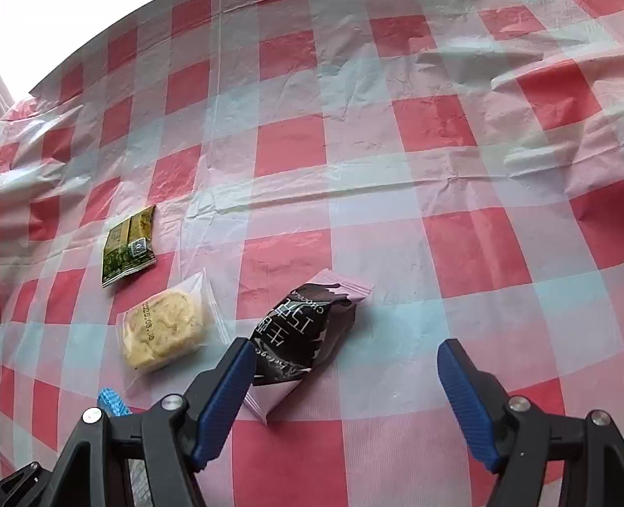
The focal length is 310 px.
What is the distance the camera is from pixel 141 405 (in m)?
0.147

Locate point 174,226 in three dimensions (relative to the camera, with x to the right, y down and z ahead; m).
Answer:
(-0.107, -0.021, 0.220)

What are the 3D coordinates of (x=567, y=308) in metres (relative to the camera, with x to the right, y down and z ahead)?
(0.140, 0.030, 0.123)

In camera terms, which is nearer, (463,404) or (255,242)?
(463,404)

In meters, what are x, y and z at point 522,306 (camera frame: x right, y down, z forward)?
(0.110, 0.028, 0.132)

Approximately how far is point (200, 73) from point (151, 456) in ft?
1.090

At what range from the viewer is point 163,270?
0.199m

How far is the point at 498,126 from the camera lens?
0.185 m

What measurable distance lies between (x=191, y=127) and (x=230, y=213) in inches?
4.93

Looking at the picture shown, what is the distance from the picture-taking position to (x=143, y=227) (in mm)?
213

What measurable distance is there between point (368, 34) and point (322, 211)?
0.628 ft

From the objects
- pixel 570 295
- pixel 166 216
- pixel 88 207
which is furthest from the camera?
pixel 88 207

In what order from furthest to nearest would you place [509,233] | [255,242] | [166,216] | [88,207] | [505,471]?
[88,207], [166,216], [255,242], [509,233], [505,471]

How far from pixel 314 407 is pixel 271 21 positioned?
34.2 centimetres

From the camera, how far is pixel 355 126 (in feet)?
0.717

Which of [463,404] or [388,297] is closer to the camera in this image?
[463,404]

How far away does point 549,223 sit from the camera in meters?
0.151

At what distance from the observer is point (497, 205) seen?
0.166 metres

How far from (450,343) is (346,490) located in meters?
0.082

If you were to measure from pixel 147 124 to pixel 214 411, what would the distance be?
0.319 m

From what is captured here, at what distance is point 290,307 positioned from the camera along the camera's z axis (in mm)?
140

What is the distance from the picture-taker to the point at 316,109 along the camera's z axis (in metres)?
0.233

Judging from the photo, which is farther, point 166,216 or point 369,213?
point 166,216
